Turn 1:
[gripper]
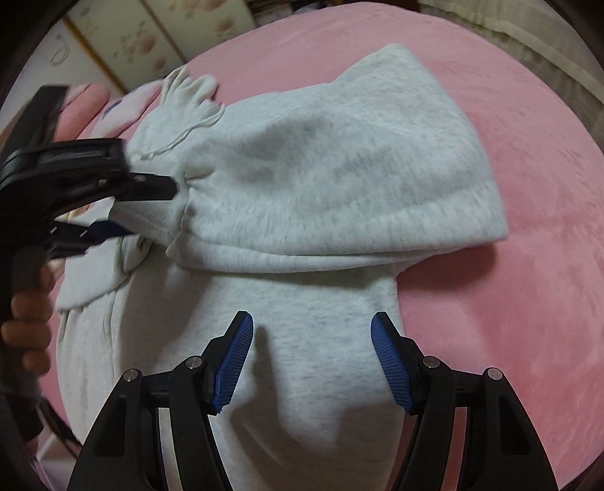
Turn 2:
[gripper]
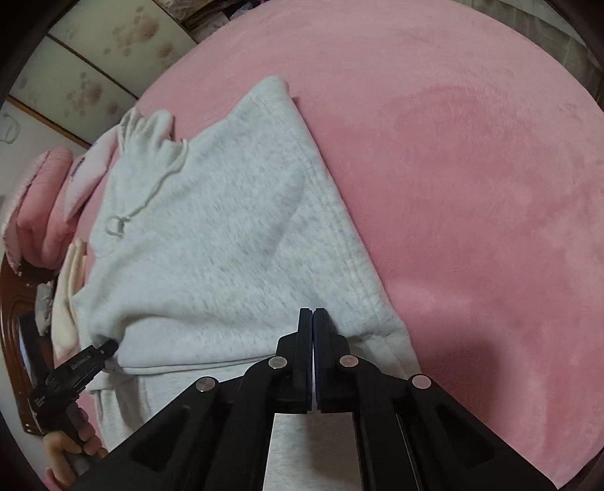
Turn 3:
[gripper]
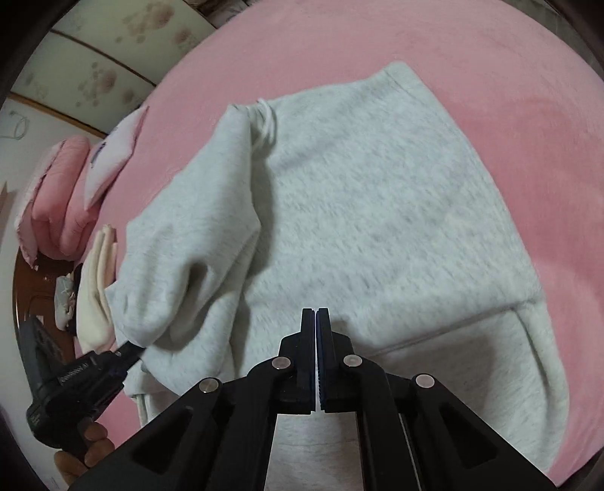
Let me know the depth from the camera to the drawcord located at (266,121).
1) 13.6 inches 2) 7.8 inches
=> 2
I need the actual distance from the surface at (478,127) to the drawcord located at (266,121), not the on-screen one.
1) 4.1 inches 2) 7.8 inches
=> 2
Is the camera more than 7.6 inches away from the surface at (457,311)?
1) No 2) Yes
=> 1
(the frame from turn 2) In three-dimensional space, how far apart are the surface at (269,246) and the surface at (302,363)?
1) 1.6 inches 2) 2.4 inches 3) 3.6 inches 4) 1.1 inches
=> 2
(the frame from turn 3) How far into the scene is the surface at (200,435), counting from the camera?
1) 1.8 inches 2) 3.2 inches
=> 1
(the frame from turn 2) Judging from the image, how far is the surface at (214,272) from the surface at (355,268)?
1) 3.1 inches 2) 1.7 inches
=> 1
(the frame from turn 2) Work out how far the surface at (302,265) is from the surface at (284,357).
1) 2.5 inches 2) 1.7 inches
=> 2
